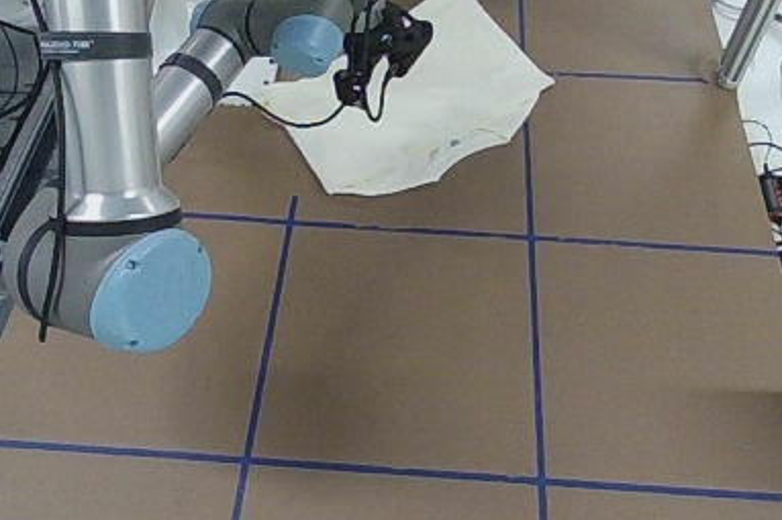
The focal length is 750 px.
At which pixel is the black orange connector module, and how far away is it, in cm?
(780, 188), 137.7 cm
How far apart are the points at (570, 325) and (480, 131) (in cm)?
41.1
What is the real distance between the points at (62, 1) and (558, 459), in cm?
80.7
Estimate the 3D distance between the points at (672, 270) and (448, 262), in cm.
35.7
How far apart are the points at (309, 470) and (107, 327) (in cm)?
44.3
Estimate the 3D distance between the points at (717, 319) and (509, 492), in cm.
43.2
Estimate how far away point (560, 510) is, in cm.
98.2
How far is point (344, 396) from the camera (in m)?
1.074
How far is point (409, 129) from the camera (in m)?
1.361
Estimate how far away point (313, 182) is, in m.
1.301
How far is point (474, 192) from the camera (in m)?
1.290
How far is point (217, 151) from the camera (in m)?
1.340
